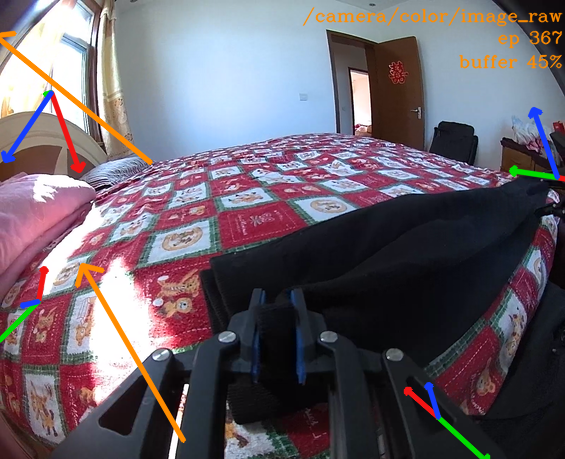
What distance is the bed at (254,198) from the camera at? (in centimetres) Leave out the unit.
33.7
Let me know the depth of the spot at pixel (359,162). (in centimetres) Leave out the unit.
55.8
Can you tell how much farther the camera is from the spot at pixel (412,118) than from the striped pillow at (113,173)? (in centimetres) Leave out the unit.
115.2
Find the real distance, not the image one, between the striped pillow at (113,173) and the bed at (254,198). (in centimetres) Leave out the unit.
97.9
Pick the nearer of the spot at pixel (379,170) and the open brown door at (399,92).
spot at pixel (379,170)
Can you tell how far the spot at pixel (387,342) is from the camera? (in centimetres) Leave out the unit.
10.3
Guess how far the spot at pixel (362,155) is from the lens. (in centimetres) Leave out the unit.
62.8
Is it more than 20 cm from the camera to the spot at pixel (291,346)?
No
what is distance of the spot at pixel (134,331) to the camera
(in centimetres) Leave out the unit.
13.4
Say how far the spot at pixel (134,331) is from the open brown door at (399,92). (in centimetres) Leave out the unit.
322.8
